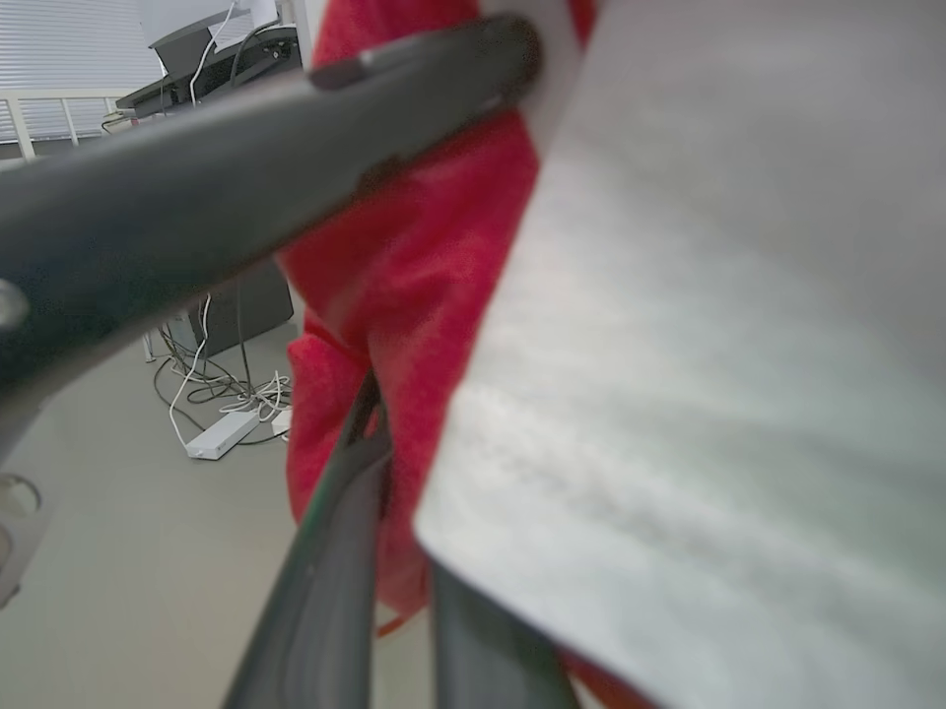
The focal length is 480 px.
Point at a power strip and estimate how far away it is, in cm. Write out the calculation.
Position in the image: (221, 436)
Endpoints: (193, 457), (255, 412)
Size in pixels = sqrt((255 - 193)^2 + (457 - 412)^2) = 77 px
Real size: about 20.3 cm
Depth = focal length * real size / size in pixels = 480 * 20.3 / 77 = 126.5 cm
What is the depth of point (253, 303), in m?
2.164
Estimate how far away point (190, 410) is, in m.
1.479
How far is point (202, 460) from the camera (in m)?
1.215
